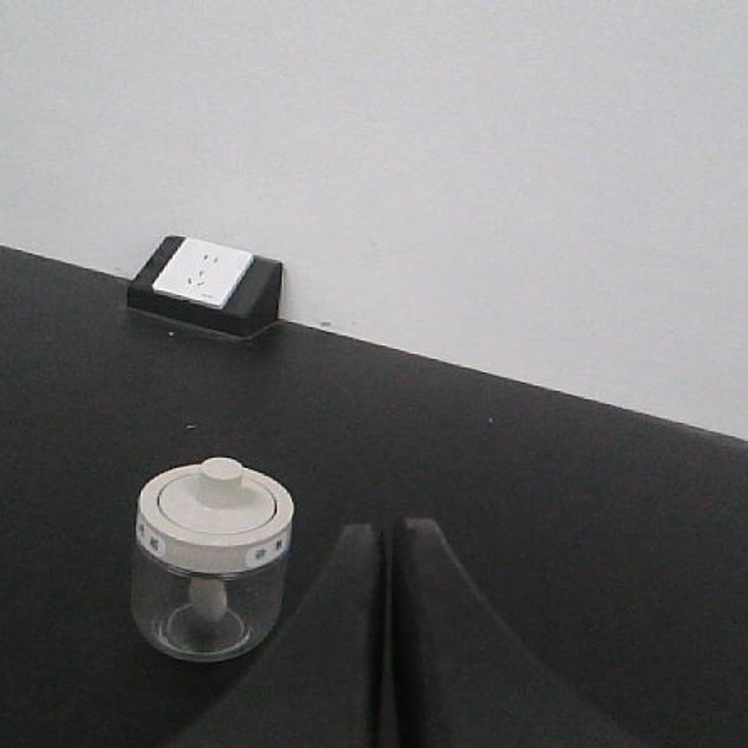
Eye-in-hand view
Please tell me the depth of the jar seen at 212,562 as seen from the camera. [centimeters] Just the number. 40.7
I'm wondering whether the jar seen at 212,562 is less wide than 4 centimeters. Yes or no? No
